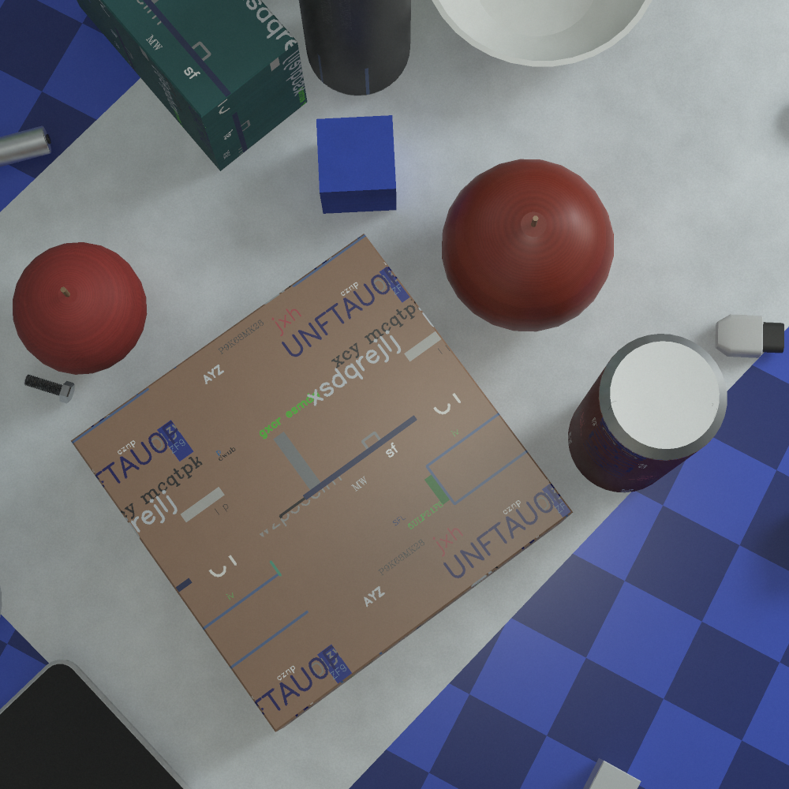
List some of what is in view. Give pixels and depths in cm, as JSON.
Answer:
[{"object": "can", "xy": [647, 413], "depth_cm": 66.3}, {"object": "bolt", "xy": [51, 387], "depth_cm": 79.4}]

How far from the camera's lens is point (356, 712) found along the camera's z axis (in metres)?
0.775

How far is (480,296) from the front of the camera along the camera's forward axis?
0.752 meters

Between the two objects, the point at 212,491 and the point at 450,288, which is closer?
the point at 212,491

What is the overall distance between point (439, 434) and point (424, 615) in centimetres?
8.2

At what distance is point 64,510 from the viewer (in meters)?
0.791

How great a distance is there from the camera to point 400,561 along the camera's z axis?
2.393 feet

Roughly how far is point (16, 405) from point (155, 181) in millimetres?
133

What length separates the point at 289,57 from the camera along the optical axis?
0.755 meters

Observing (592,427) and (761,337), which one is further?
(761,337)

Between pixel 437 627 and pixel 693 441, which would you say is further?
pixel 437 627

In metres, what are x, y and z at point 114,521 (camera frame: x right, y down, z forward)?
(-0.137, 0.062, 0.791)

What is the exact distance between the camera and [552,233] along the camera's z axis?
2.416 ft

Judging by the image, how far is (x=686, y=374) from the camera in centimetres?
66.6

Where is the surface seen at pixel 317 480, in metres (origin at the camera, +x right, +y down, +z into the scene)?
(-0.035, 0.039, 0.736)

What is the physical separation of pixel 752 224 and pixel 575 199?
11.9cm

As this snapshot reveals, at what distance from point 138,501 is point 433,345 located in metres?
0.152

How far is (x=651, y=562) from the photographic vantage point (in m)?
0.787
